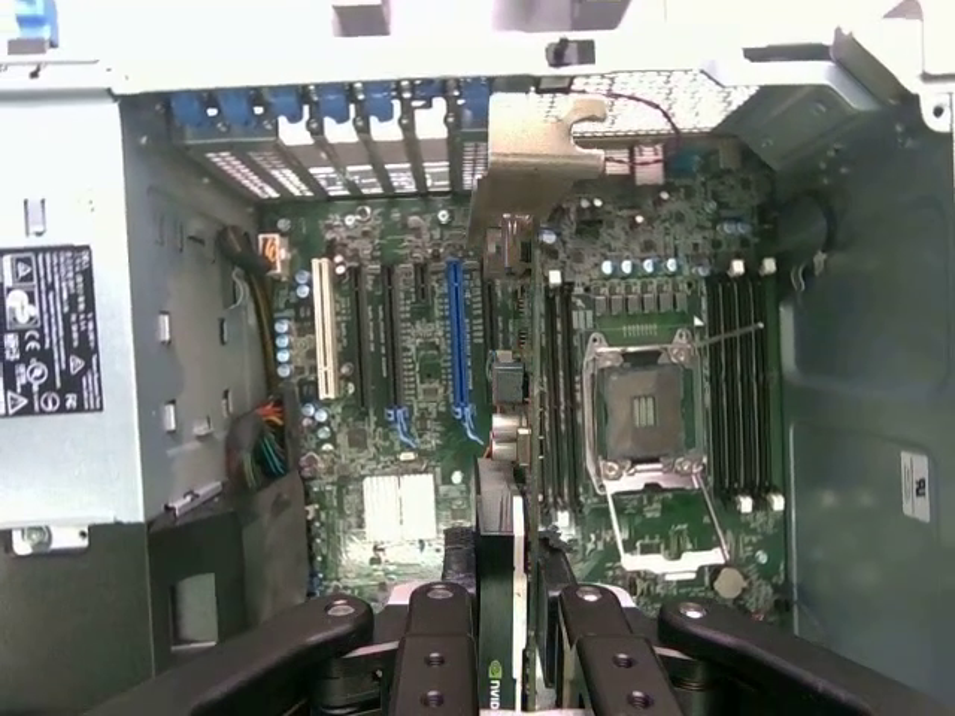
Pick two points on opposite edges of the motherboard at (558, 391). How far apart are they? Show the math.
Physical span ≈ 30.5 cm
Endpoints: (300, 404), (778, 381)
Span in the image = √((778 - 300)² + (404 - 381)²) = 479 px
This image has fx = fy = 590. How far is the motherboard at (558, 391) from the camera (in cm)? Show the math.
Distance from the camera = focal length · physical span / span in the image = 590 · 30.5 / 479 = 37.6 cm
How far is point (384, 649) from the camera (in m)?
0.10
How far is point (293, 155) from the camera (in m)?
0.29
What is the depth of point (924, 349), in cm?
25.4
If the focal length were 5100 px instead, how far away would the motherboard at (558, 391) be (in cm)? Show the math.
Distance from the camera = focal length · physical span / span in the image = 5100 · 30.5 / 479 = 324.7 cm
